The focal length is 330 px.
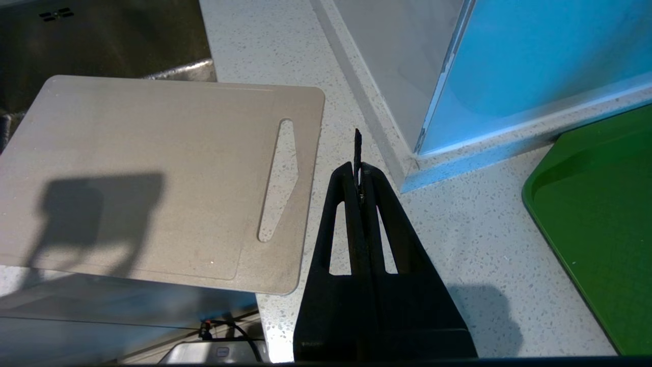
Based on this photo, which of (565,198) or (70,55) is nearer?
(565,198)

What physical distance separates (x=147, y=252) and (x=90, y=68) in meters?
0.58

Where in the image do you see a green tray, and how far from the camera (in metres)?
[600, 229], 0.326 metres

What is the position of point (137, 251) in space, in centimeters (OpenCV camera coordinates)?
(-19.3, 6.9, 33.8)

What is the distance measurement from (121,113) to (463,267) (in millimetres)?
435

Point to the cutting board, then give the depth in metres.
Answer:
(153, 174), 0.376 metres

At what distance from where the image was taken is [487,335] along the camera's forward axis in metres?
0.29

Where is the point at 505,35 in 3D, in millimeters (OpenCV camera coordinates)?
(116, -96, 211)

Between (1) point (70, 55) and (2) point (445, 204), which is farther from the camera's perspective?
(1) point (70, 55)

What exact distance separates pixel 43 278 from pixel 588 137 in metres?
0.58

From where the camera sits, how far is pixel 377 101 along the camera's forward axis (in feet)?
1.18

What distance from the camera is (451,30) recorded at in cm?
20.1

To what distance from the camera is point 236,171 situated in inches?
14.71

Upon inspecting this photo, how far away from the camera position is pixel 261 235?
0.34 metres

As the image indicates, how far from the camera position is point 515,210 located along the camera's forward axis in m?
0.34

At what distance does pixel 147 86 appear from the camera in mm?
429

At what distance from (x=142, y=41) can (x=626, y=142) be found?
82.8 centimetres

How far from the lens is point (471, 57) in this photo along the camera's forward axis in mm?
220

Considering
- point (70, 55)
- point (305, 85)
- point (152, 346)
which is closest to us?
point (305, 85)
